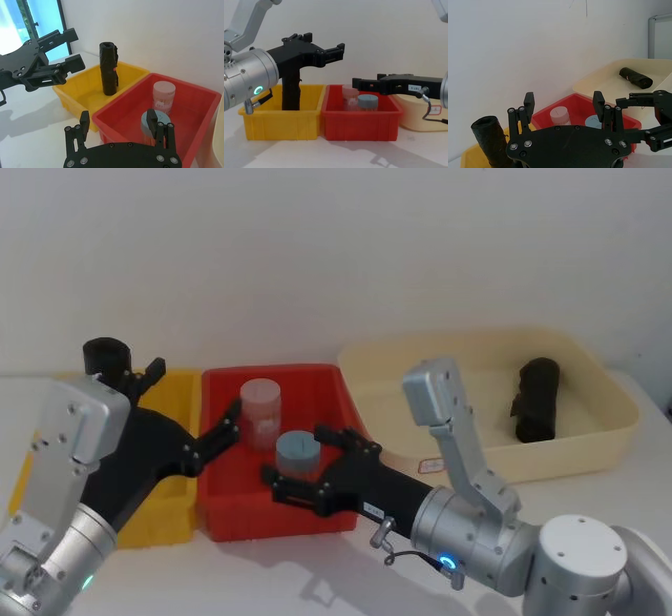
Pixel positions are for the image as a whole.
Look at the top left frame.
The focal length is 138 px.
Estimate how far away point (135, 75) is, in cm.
45.6
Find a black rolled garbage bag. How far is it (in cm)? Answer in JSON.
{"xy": [107, 68], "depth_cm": 39.2}
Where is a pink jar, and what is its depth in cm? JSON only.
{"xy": [163, 96], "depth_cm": 31.0}
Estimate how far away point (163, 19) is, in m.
0.403
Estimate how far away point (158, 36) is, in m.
0.442
